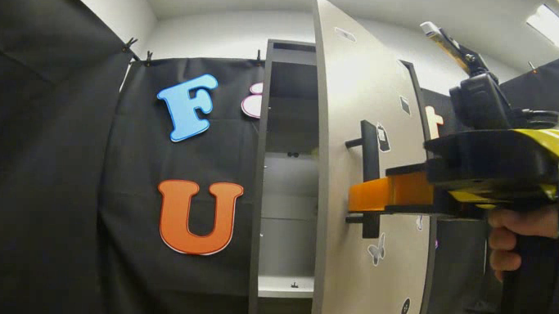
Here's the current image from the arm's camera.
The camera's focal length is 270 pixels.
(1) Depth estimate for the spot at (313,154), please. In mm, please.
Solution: 800 mm
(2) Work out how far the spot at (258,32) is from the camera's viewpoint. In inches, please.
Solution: 64.9 in
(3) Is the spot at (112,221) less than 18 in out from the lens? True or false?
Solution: false
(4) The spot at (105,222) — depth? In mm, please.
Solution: 777 mm
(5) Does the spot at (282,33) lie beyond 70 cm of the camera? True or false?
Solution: true
